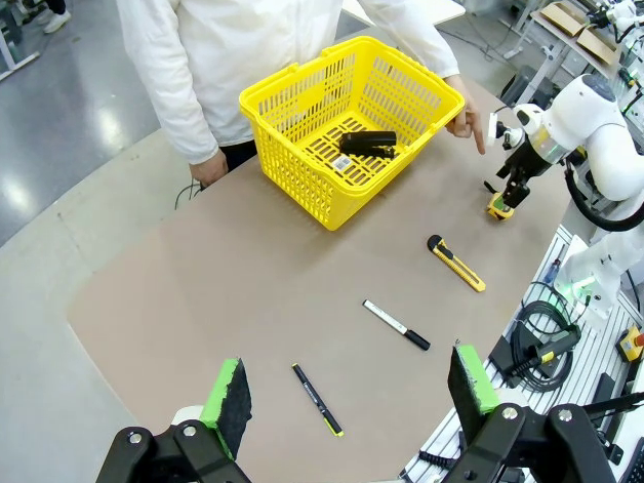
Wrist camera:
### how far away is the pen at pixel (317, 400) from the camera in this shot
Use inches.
The pen at pixel (317, 400) sits about 21.0 inches away.

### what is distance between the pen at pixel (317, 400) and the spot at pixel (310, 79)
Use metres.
I get 0.551 metres.

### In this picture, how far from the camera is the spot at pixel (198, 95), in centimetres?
Roughly 65.0 centimetres from the viewpoint.

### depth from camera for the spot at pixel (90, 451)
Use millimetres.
Roughly 1058 millimetres from the viewpoint.

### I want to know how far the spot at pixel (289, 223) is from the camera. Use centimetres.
I'd estimate 67.2 centimetres.

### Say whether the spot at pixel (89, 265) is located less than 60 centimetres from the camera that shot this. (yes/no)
no

